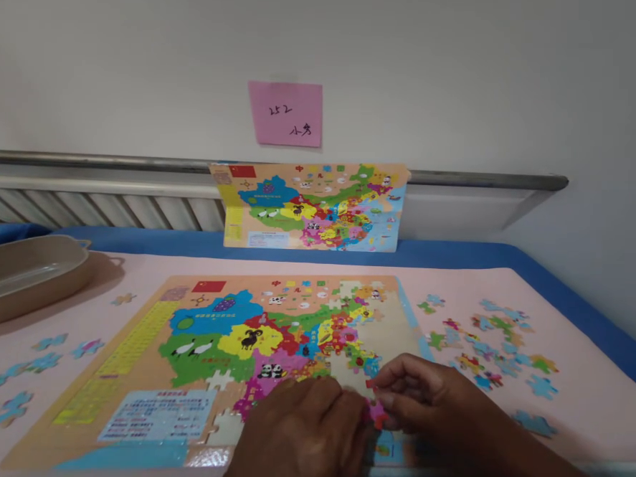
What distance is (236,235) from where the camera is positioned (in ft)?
1.905

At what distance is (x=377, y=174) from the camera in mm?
467

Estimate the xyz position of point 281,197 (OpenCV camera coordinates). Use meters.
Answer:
(-0.085, -0.128, 0.532)

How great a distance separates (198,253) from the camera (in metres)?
0.568

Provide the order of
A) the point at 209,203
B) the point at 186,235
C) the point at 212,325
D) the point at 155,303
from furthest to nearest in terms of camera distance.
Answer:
1. the point at 186,235
2. the point at 209,203
3. the point at 155,303
4. the point at 212,325

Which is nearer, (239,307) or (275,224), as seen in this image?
(239,307)

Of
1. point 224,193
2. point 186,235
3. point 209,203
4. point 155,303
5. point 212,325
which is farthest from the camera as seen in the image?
point 186,235

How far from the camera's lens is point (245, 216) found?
57.1 centimetres

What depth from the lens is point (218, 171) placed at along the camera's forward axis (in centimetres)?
49.6

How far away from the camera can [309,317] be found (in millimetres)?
372

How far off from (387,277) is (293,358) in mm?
253

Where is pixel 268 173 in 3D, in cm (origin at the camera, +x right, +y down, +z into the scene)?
(-10.5, -18.5, 48.5)

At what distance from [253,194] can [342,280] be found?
327 mm

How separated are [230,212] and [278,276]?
25.5cm

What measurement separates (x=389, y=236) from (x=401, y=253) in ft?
0.205

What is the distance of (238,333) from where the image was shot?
35.1cm

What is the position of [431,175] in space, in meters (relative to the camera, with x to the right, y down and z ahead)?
(0.249, -0.183, 0.476)

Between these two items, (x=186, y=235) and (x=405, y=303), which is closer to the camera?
(x=405, y=303)

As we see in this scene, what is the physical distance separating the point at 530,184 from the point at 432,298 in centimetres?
39.8

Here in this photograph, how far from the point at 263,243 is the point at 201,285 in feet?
0.600

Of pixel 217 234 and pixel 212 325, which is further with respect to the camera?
pixel 217 234

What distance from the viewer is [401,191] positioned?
48.6 cm

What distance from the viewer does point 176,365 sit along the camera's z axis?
31.4 centimetres
